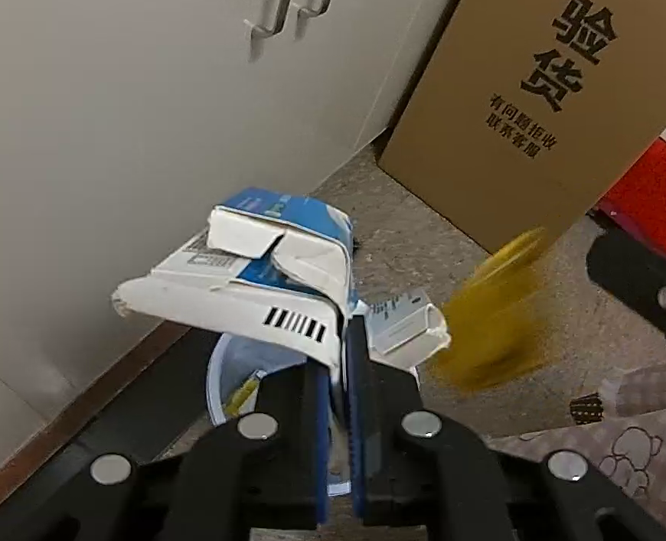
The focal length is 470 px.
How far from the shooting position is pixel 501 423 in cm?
84.9

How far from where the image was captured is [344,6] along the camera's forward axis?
1.537 feet

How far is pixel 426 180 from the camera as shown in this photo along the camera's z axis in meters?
1.04

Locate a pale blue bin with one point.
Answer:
[244,376]

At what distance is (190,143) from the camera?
42.4 centimetres

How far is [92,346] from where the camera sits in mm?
533

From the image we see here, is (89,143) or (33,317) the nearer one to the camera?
(89,143)

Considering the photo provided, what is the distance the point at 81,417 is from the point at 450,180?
86.0cm

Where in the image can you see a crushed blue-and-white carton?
(252, 269)

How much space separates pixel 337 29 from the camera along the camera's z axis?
0.50 meters

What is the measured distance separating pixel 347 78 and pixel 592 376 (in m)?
0.85

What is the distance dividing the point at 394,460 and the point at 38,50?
0.27 metres

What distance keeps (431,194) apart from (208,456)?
1.04 m

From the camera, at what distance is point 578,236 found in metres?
1.19

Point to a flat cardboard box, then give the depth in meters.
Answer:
[573,63], 0.681 meters

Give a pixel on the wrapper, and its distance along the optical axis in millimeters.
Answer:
(489,323), 186 millimeters

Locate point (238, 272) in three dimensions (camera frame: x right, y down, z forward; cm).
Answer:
(-2.6, 0.1, 12.8)

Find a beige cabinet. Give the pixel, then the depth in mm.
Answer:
[22, 47], 194 mm

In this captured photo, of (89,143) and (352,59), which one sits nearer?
(89,143)

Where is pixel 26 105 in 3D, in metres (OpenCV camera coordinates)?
(-0.185, -0.093, 0.226)

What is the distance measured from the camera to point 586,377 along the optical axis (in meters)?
0.96

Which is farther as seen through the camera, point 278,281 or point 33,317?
point 33,317
